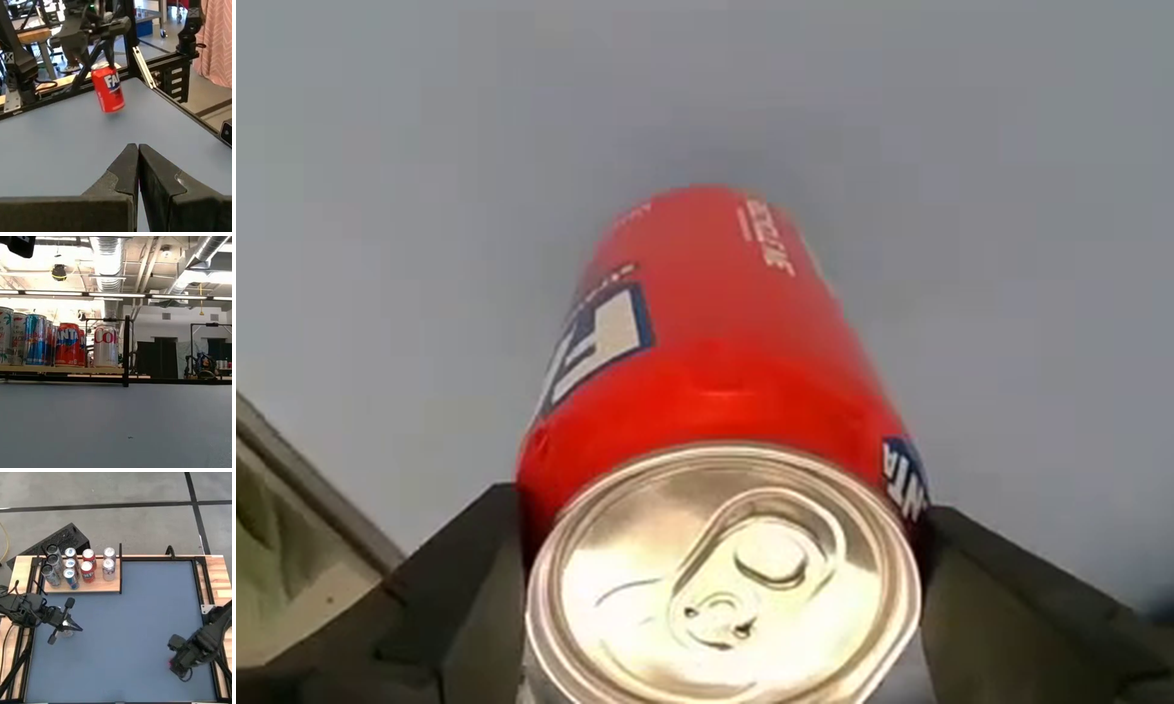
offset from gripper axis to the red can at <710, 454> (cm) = left: 0.5, up: 2.1
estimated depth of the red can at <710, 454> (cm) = 8.4
